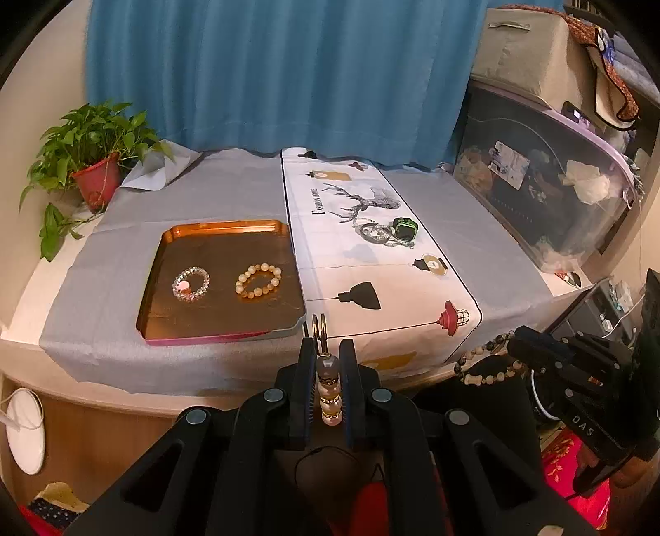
how far away is point x=241, y=116 from the camera in this shot
63.8 cm.
What's the straight distance from the green watch at x=405, y=228 over to the printed table runner at x=371, y=289?
17.6 cm.
Could you figure out which of the green watch at x=405, y=228 and the printed table runner at x=371, y=289 is farther away?
The green watch.
distance from camera to the copper tray at x=230, y=226?
45.7 cm.
